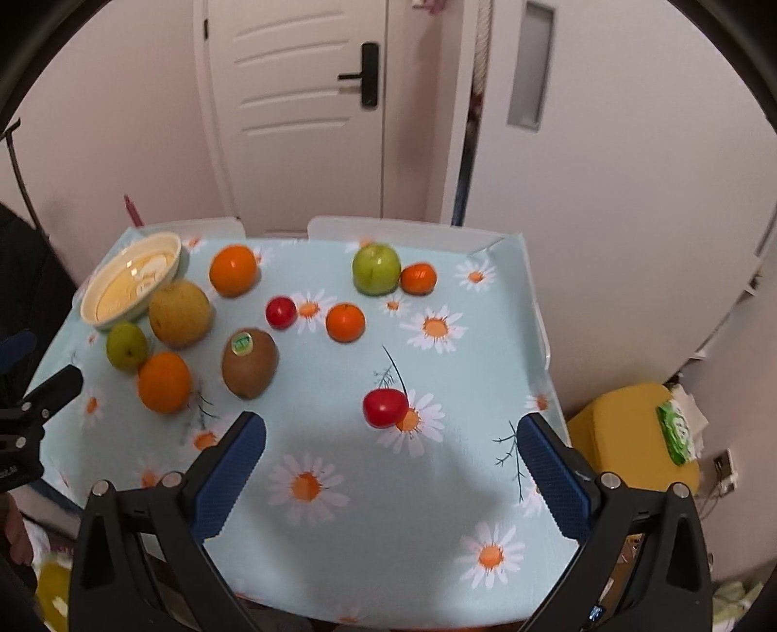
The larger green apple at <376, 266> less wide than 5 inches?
Yes.
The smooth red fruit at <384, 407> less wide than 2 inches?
Yes.
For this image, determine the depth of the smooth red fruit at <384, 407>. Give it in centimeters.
The smooth red fruit at <384, 407> sits about 21.5 centimeters away.
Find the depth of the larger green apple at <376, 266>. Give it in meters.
About 0.293 meters.
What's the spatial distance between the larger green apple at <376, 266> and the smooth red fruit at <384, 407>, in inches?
It's about 5.7 inches.
